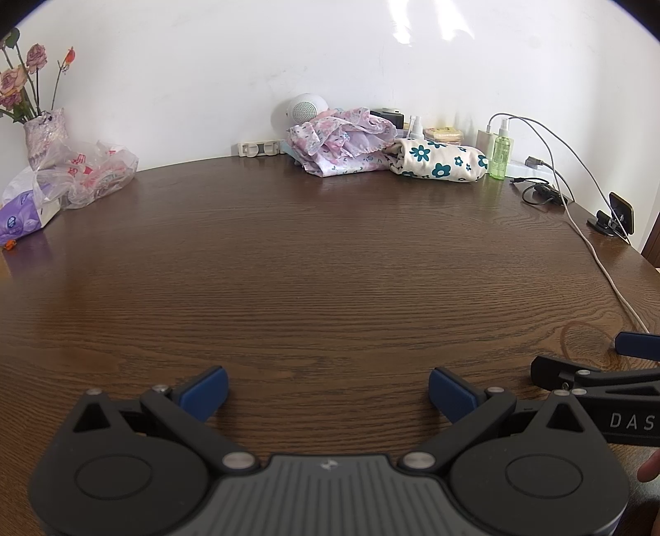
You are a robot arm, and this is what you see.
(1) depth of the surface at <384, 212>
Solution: 33.7 centimetres
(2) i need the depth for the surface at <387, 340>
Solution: 18.5 centimetres
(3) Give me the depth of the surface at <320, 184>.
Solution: 41.8 centimetres
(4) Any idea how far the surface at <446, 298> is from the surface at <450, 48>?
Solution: 62.9 centimetres
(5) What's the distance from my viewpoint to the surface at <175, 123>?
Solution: 55.1 centimetres
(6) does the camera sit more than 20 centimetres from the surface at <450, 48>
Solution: yes
